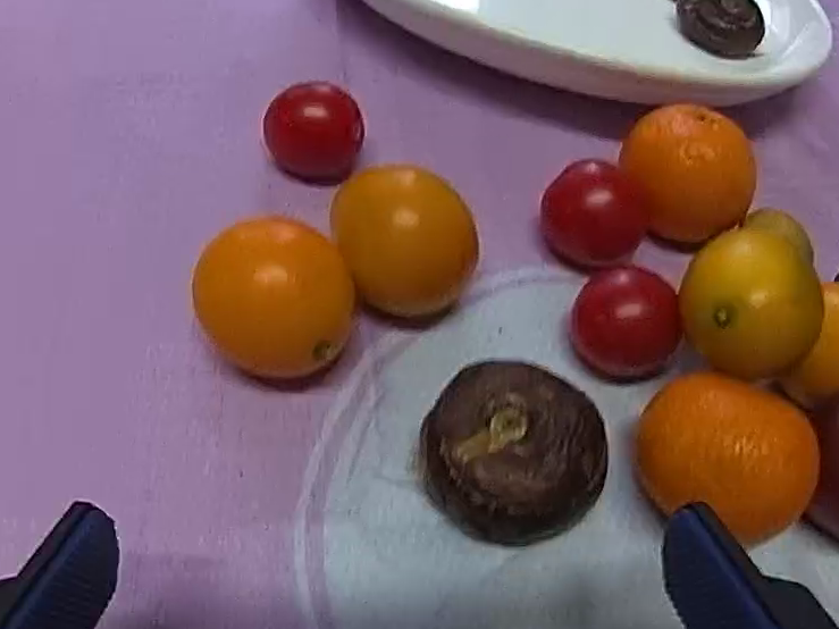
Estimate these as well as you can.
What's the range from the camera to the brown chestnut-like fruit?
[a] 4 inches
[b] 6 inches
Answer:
[b] 6 inches
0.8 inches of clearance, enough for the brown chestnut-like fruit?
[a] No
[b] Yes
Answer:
[a] No
